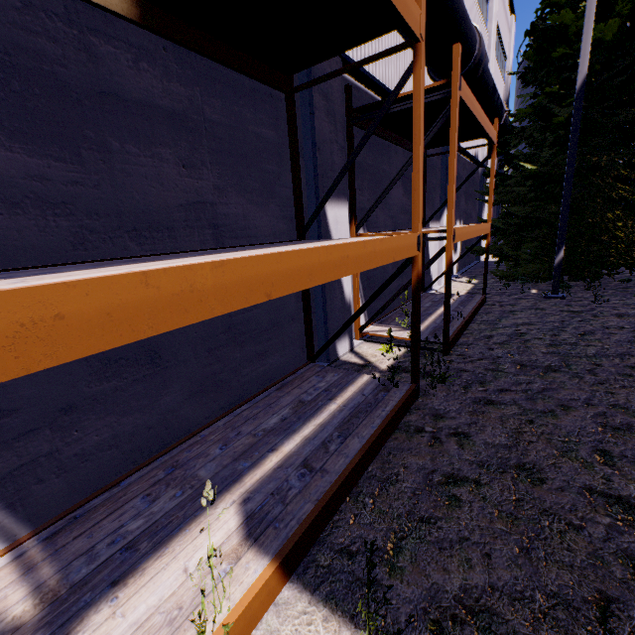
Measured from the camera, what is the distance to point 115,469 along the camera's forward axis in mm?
3061

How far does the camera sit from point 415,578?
2.19 m

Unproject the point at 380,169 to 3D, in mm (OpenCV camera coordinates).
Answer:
(1423, -3351, 7172)

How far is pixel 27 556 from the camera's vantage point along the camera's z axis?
233cm

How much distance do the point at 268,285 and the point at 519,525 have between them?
2725mm

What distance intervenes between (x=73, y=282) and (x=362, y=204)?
247 inches

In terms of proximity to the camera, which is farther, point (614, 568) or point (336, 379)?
point (336, 379)

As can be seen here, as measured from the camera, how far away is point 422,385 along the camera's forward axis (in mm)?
4812

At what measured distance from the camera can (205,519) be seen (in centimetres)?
252

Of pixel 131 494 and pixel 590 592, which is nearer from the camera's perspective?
pixel 590 592

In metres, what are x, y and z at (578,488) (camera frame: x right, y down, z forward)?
(2.32, 1.52, 2.82)

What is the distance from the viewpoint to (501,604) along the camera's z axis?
2.01 meters

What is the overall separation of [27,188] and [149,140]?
114 centimetres

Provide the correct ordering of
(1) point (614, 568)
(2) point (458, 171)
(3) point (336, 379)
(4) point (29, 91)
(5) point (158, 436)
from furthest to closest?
(2) point (458, 171)
(3) point (336, 379)
(5) point (158, 436)
(4) point (29, 91)
(1) point (614, 568)

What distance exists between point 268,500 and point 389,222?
6.84 meters

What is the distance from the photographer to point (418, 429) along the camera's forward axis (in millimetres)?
3797

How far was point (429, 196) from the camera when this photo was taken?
33.7ft

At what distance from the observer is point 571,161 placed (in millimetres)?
8367

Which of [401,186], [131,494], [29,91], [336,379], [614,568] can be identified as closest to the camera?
[614,568]

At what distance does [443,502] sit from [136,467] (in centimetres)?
291

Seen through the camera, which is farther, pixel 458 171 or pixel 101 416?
pixel 458 171

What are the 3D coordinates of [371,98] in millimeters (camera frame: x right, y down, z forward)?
(1112, -4498, 6527)

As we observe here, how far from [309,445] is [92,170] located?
3.21m
